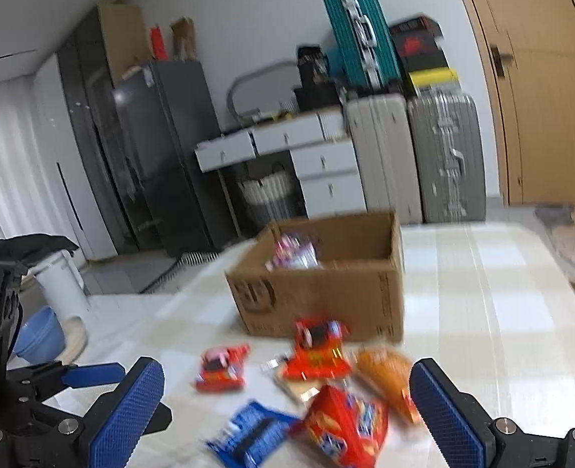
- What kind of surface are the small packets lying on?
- A white tabletop.
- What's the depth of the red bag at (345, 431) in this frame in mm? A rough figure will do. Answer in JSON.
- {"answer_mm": 200}
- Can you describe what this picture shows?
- Several small, colourful packets lie in front of an open box, with dark gripper fingers at the lower edges and drawers and cases in the background.
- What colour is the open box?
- The open box is brown.
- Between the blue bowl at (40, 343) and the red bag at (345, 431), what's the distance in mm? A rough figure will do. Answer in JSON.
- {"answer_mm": 807}
